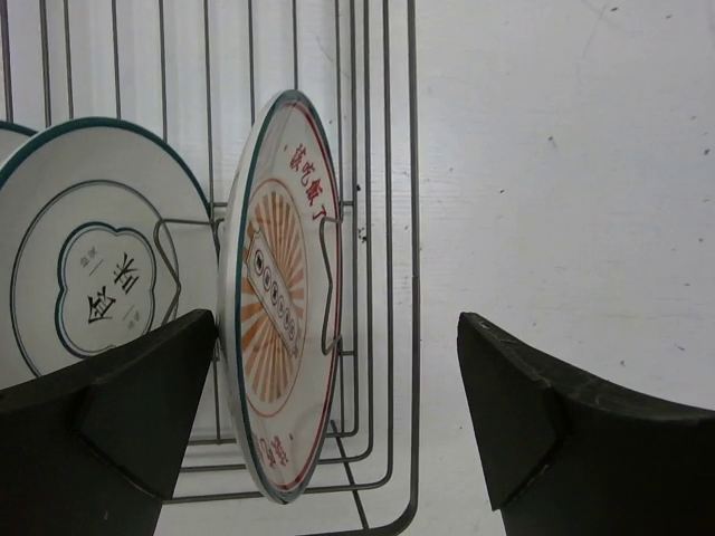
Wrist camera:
[request] gripper axis vs the plate at pixel (269, 388): inside 40 mm?
[reply] No.
[request] teleop check: sideways distance from claw to the dish rack at pixel (115, 58)? Use a full sentence.
[reply] The side offset from the fingertips to the dish rack at pixel (115, 58) works out to 164 mm left.
[request] What is the remaining forward travel for the fingers to reach the plate at pixel (269, 388)? Use a full sentence.
[reply] Along the gripper's pointing direction, the plate at pixel (269, 388) lies ahead of the fingertips by 9 mm.
